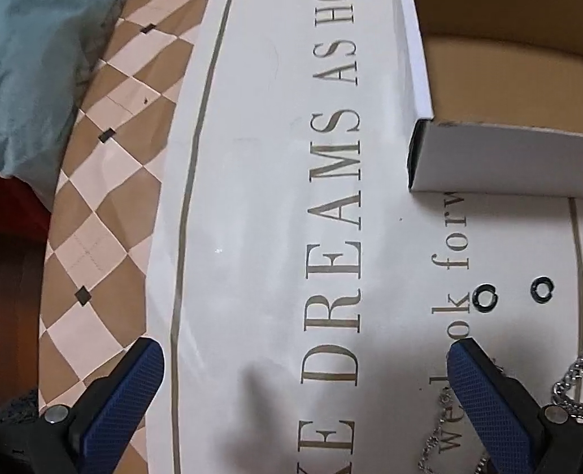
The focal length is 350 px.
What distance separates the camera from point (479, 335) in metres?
0.145

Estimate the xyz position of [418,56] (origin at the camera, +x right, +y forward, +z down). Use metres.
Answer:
(0.046, 0.109, -0.067)

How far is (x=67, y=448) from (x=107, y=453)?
0.046 feet

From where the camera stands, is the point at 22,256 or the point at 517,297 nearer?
the point at 517,297

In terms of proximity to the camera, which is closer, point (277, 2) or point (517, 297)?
point (517, 297)

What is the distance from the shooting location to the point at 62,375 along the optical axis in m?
0.196

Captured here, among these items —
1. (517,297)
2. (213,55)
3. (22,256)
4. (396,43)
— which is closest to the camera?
(517,297)

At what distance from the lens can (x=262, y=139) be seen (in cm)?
19.7

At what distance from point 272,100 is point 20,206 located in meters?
0.343

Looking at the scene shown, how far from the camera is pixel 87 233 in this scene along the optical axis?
0.705 ft

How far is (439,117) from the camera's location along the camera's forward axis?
0.568 ft

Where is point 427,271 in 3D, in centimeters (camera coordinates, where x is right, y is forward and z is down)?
(6.6, 15.9, 1.7)

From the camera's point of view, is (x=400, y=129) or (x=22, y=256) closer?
(x=400, y=129)

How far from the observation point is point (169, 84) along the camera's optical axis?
0.750 ft

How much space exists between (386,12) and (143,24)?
0.221 m

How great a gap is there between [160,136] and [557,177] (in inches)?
9.26

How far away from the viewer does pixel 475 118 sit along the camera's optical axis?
168mm

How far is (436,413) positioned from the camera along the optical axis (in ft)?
0.463

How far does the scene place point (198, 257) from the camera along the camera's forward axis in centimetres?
18.9

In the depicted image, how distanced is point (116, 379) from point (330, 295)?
0.358ft

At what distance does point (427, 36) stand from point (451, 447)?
0.240 metres

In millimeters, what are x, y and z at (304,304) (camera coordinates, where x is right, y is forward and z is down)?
(6, 170, 33)

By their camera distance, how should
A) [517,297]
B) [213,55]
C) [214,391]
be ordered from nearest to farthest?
[517,297]
[214,391]
[213,55]
